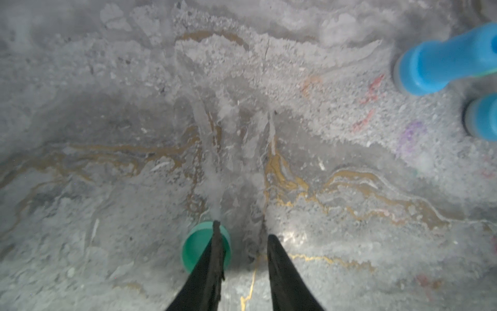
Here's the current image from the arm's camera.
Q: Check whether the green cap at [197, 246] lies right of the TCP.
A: nope
